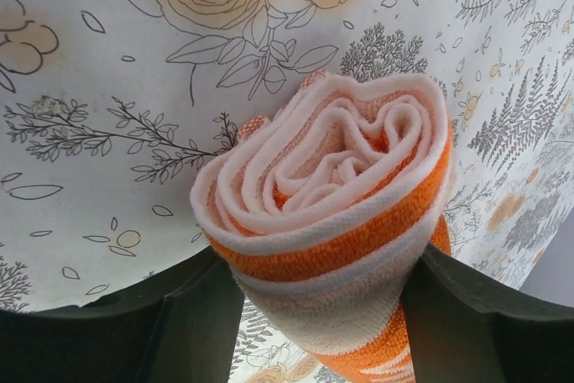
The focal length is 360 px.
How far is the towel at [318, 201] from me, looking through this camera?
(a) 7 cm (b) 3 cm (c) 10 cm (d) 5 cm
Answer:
(c) 10 cm
